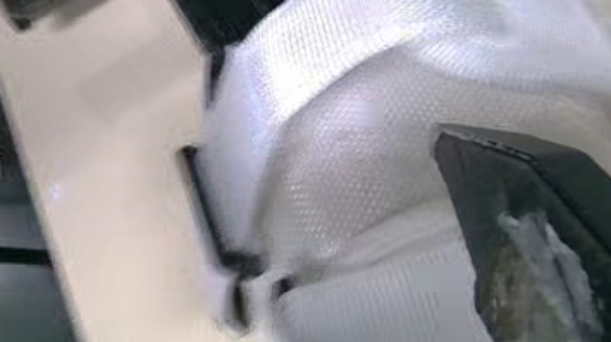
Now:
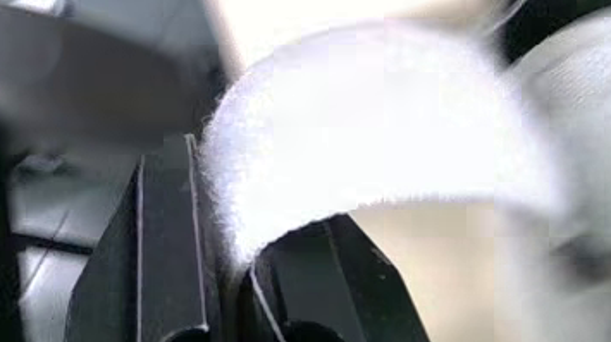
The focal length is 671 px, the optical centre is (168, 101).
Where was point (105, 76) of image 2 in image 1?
out of view
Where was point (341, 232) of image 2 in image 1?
on the gripper
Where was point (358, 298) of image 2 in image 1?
on the gripper
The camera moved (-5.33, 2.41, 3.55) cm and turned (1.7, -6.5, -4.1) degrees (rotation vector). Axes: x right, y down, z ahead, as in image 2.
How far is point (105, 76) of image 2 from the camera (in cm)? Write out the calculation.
Match in image 1: out of view, so can't triangulate
Depth by eye: about 40.5 cm
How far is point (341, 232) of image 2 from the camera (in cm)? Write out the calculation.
Match in image 1: it moves with the camera, so can't triangulate
Depth by eye: about 7.2 cm
